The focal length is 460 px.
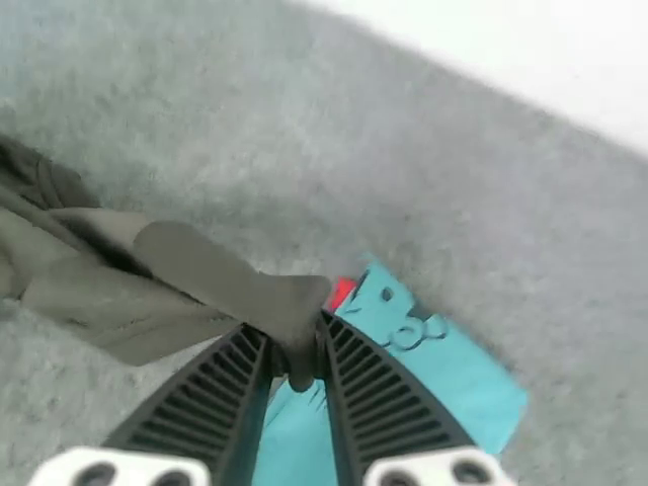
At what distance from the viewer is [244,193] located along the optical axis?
0.33 meters

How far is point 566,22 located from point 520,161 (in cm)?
12.2

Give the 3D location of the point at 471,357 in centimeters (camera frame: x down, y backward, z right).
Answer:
(8.4, -32.6, 10.7)

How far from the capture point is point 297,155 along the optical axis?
35.2cm

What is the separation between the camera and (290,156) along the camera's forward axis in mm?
350

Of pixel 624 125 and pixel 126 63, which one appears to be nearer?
pixel 126 63

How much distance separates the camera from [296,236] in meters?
0.34

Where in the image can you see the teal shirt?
[425, 374]

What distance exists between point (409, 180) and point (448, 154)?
4.7cm

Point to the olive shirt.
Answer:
(203, 274)

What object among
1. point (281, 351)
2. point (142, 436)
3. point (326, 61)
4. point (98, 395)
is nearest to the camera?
point (142, 436)

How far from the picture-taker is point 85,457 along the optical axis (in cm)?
7.2

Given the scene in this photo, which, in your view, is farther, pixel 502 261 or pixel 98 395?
pixel 502 261

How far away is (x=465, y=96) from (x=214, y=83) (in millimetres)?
221

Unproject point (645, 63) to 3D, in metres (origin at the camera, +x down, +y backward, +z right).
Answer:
(-0.134, -0.348, 0.248)

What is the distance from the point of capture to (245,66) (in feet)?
1.16

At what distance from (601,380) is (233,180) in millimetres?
358

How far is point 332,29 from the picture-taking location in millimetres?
381

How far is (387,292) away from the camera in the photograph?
0.33 meters
